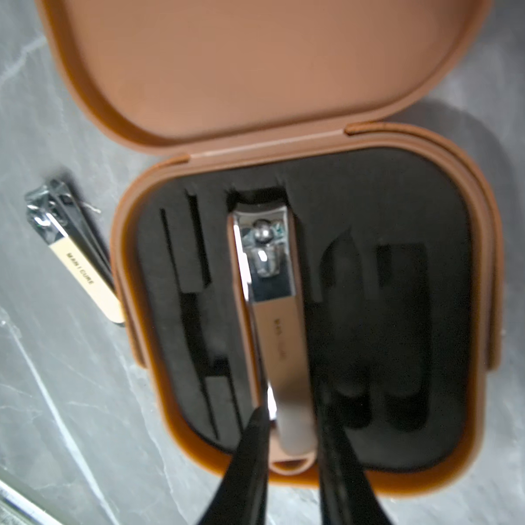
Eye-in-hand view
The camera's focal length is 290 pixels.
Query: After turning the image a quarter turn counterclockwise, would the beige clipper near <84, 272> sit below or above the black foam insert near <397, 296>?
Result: Below.
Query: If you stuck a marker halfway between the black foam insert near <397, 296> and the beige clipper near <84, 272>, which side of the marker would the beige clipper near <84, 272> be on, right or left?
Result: Left.
